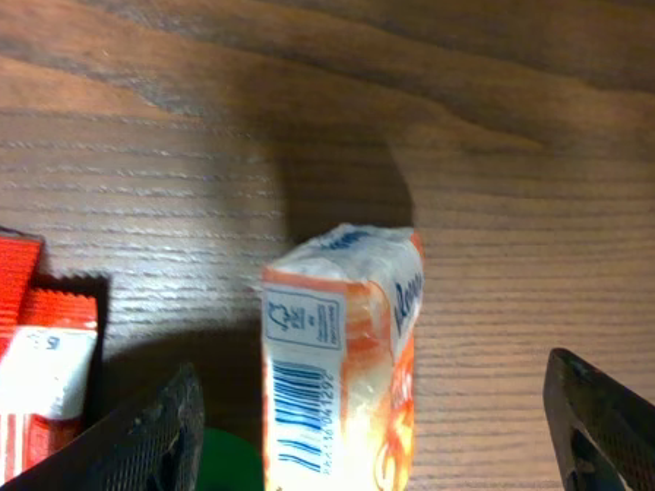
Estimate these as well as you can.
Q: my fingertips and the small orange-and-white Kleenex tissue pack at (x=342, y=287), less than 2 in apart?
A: Yep.
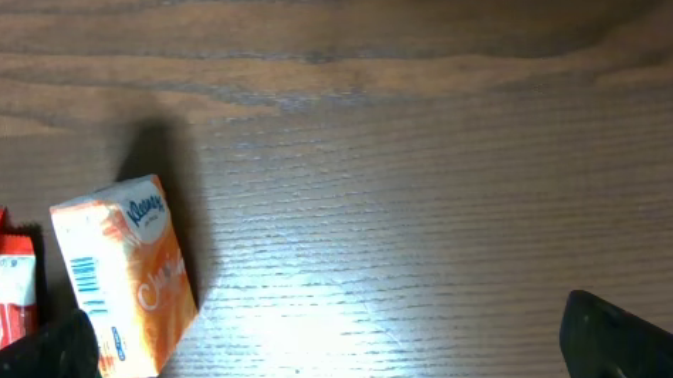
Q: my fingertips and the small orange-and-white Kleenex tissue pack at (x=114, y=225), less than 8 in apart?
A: Yep.
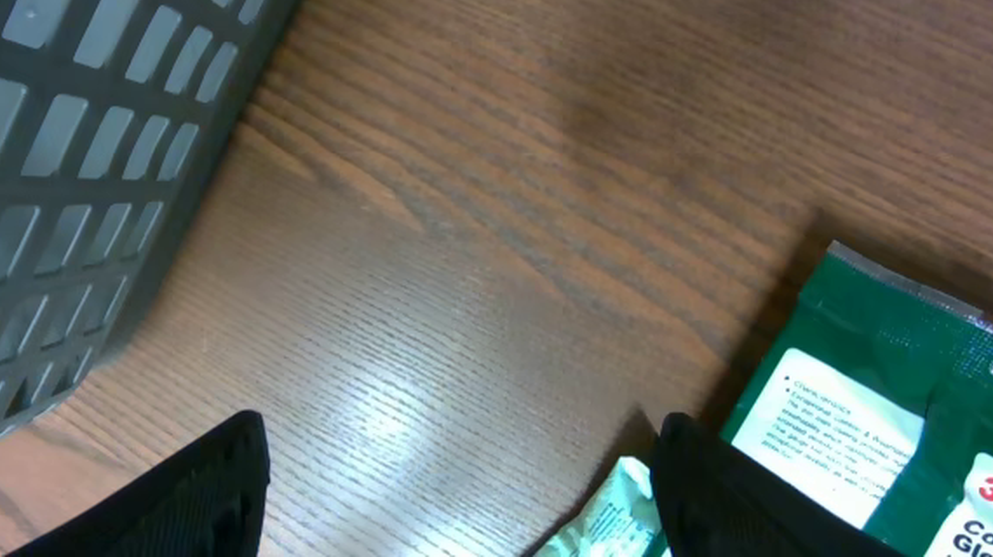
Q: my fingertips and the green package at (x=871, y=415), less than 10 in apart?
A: Yep.
